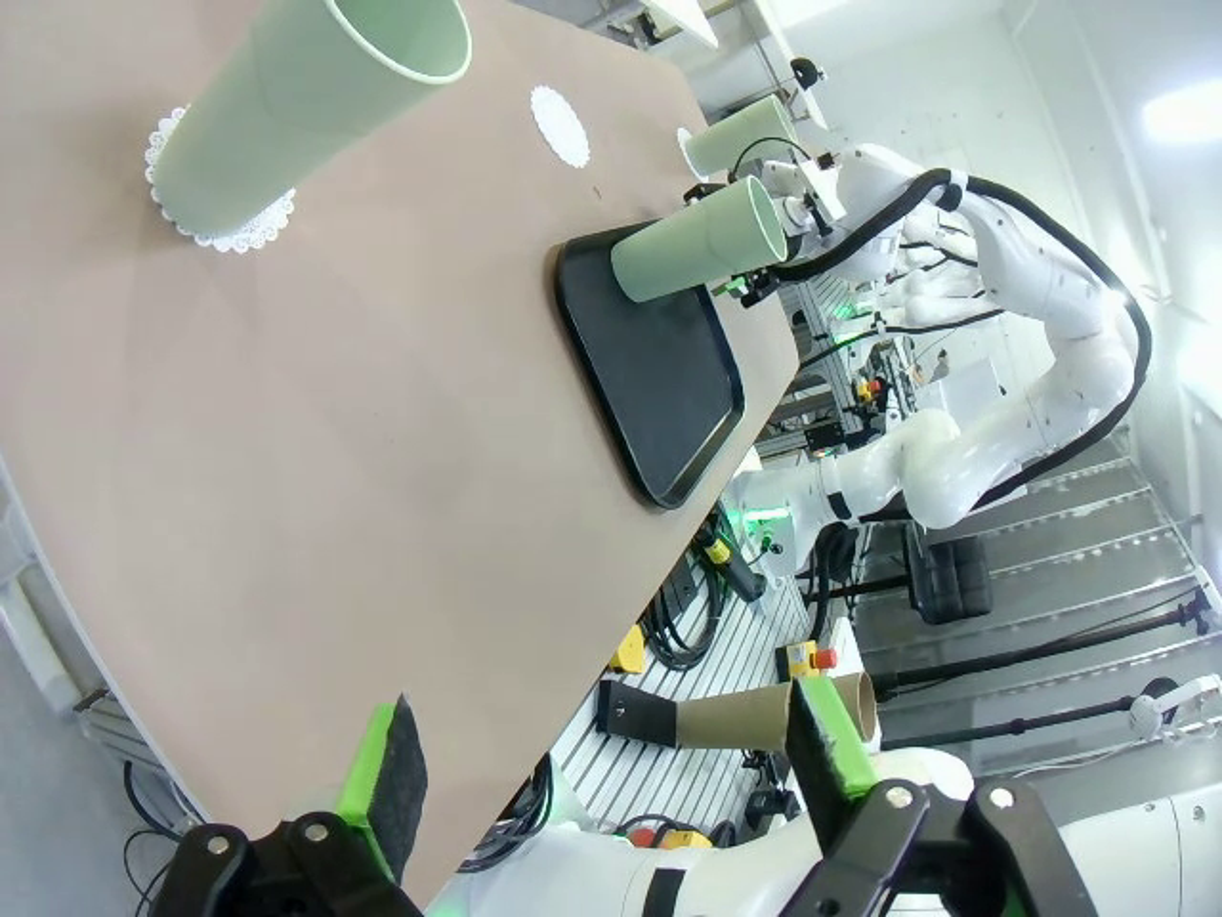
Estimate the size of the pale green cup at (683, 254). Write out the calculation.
True size ≈ 16.8 cm
Edges: (619, 284), (775, 213)
Apparent size = √((775 − 619)² + (284 − 213)²) = 171 px
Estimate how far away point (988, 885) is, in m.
0.084
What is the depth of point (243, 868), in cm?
8.2
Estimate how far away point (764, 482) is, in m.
1.169
